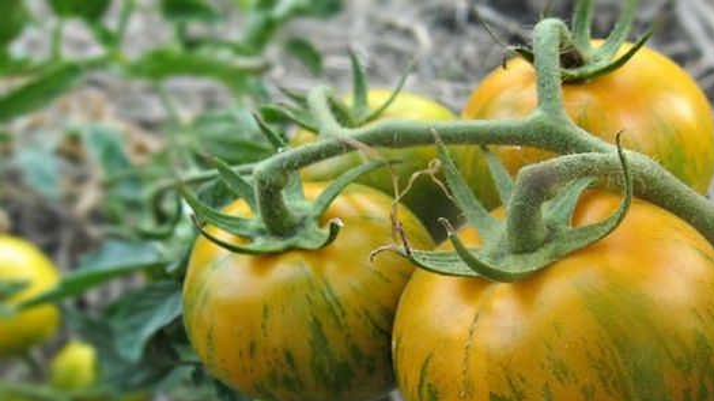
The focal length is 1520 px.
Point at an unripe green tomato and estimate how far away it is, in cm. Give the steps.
Position in the image: (404, 169)
Edges: (301, 129), (457, 211)
Size in the image = √((457 - 301)² + (211 - 129)²) = 176 px
Real size ≈ 4.0 cm
Depth = focal length · real size / size in the image = 1520 · 4.0 / 176 = 34.5 cm
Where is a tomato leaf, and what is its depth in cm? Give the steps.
Position in the image: (196, 67)
Edges: (133, 61), (261, 72)
Size in the image = √((261 - 133)² + (72 - 61)²) = 128 px
Real size ≈ 4.3 cm
Depth = focal length · real size / size in the image = 1520 · 4.3 / 128 = 51.1 cm
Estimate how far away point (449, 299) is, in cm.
28.5
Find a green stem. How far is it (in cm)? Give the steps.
Position in the image: (423, 136)
Edges: (257, 163), (600, 142)
Size in the image = √((600 - 257)² + (163 - 142)²) = 344 px
Real size ≈ 6.7 cm
Depth = focal length · real size / size in the image = 1520 · 6.7 / 344 = 29.6 cm
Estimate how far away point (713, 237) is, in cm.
29.5
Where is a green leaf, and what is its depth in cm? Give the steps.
Position in the image: (104, 268)
Edges: (22, 305), (157, 245)
Size in the image = √((157 - 22)² + (305 - 245)²) = 148 px
Real size ≈ 4.1 cm
Depth = focal length · real size / size in the image = 1520 · 4.1 / 148 = 42.1 cm
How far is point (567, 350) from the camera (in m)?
0.27
